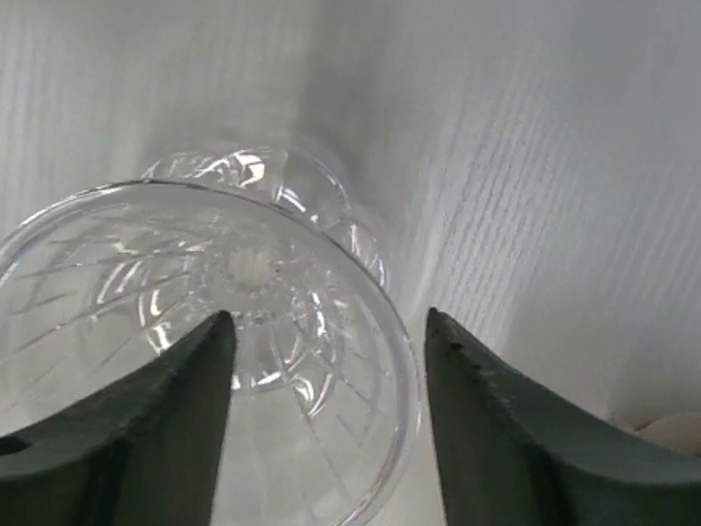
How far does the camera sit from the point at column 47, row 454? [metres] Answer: Roughly 0.068 m.
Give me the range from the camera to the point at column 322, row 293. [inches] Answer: Roughly 8.3 in.
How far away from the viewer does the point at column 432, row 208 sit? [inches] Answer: Roughly 8.3 in.
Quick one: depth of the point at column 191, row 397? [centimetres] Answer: Roughly 10.1 cm.
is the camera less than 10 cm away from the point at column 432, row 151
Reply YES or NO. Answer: NO.
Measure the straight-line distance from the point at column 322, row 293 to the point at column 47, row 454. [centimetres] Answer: Roughly 14.6 cm.
